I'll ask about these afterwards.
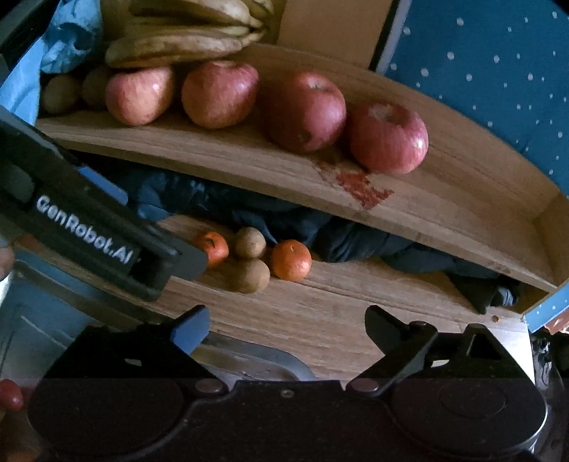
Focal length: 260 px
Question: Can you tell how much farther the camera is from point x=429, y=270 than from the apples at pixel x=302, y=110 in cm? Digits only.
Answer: 6.2

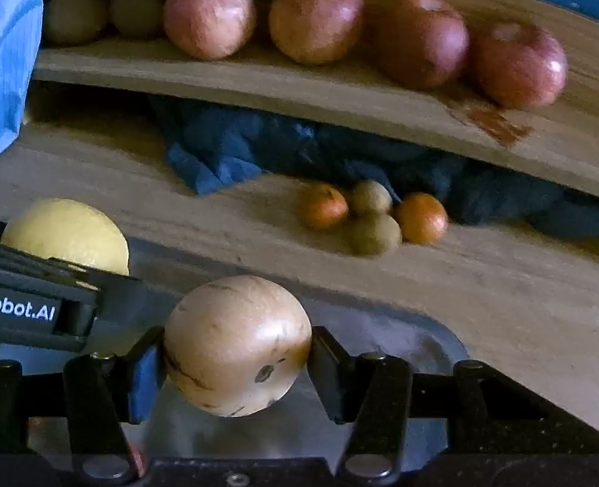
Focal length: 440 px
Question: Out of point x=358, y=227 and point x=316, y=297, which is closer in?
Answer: point x=316, y=297

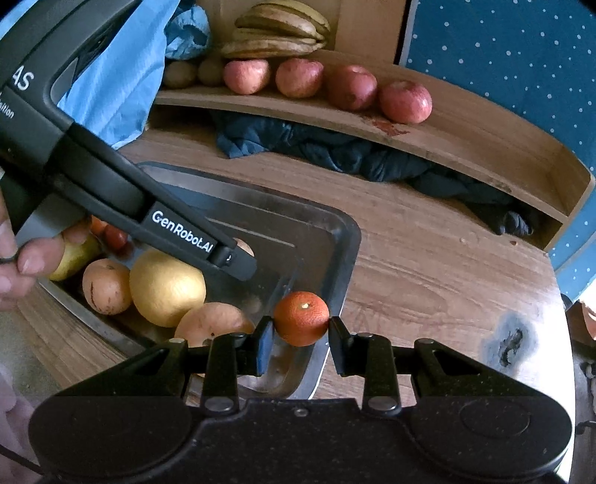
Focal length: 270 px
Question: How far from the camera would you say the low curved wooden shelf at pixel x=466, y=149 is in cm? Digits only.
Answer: 29.6

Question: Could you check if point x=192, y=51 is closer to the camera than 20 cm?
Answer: No.

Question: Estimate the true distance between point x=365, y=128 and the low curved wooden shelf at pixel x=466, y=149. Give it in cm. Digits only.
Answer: 13.9

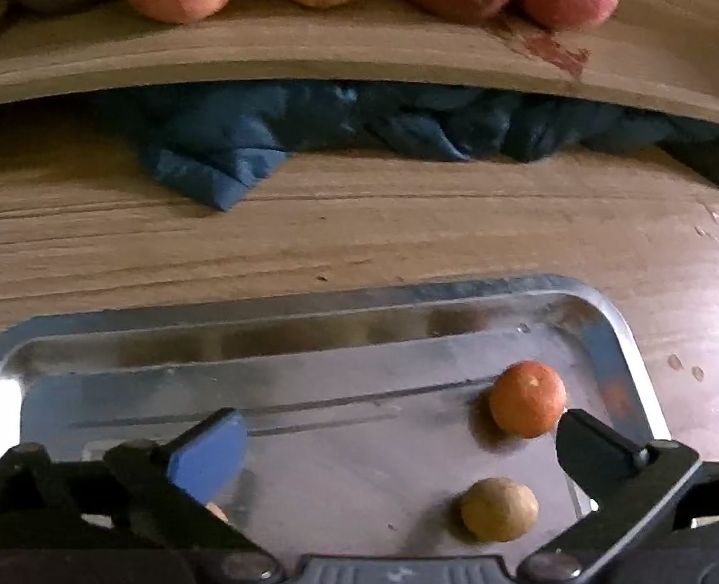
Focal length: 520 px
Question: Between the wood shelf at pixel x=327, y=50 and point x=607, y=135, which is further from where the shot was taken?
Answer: point x=607, y=135

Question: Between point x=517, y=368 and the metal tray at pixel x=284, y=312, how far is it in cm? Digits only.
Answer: 10.0

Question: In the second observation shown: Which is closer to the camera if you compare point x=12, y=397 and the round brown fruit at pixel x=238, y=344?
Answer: point x=12, y=397

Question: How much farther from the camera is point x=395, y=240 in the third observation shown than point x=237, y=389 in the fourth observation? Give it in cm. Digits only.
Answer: 6.6

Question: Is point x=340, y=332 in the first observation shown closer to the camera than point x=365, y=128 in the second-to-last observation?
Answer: Yes.

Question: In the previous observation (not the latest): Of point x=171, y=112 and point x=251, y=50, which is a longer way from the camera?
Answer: point x=171, y=112

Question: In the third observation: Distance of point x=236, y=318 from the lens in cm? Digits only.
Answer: 15.8

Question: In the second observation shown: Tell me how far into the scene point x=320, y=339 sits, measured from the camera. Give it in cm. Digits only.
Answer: 12.5

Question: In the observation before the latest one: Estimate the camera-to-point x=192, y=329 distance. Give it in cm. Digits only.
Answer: 15.1

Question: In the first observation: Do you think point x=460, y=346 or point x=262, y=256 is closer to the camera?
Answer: point x=460, y=346

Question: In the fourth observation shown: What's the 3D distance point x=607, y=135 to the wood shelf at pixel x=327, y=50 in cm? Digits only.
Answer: 19.9

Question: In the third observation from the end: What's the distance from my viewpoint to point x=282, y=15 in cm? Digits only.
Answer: 27.0

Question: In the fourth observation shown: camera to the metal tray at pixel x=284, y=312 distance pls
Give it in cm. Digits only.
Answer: 21.4

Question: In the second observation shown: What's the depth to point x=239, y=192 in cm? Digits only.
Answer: 30.8

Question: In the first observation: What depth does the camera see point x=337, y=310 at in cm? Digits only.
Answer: 20.6

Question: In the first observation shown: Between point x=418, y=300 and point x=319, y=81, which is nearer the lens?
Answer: point x=319, y=81

